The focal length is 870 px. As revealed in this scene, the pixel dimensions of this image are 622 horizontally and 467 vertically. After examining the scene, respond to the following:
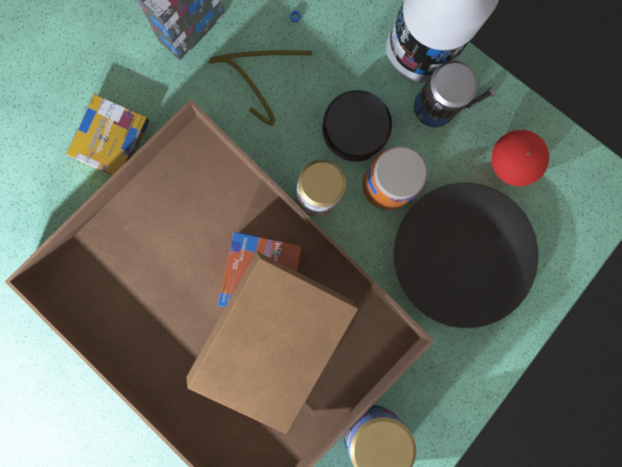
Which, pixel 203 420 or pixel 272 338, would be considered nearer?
pixel 272 338

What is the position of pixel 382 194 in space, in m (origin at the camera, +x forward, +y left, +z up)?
(0.983, -0.080, 0.044)

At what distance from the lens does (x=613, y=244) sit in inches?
43.45

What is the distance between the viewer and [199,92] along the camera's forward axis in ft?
3.599

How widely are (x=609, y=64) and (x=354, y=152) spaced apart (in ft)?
3.982

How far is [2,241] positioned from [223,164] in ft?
0.944

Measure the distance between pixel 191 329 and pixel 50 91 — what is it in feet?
1.132

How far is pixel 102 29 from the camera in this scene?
1098mm

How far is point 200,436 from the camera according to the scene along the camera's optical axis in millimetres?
1069

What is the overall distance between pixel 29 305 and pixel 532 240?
605mm

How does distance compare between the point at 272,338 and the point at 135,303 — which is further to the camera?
the point at 135,303

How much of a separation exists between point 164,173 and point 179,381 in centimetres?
25.8

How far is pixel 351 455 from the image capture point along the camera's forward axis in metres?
0.972

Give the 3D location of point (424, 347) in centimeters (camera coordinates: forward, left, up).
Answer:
(101.3, -13.2, -13.2)

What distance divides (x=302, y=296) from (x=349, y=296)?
0.117m

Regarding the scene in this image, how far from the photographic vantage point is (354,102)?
1.068 m

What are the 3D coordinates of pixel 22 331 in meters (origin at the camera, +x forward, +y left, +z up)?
(1.072, 0.354, -0.120)

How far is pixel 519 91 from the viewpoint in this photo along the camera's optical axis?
3.645 ft

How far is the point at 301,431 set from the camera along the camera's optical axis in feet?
3.523

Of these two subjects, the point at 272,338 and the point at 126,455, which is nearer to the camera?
the point at 272,338

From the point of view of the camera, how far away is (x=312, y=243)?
3.569ft
